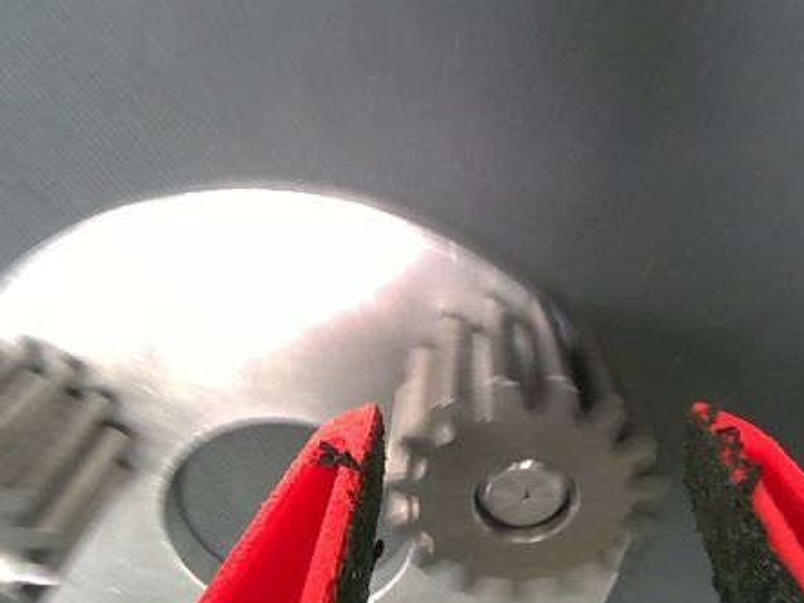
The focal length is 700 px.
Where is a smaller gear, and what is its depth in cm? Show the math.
Location: (521, 491)
Edges: (413, 352), (591, 568)
Span in pixels = √((591 − 413)² + (568 − 352)²) = 280 px
Actual span ≈ 4.6 cm
Depth = focal length × actual span / span in pixels = 700 × 4.6 / 280 = 11.5 cm
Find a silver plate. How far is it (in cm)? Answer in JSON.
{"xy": [231, 286], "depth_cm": 12.5}
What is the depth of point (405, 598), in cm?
15.4
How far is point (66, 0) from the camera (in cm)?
11.3
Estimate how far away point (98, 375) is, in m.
0.130
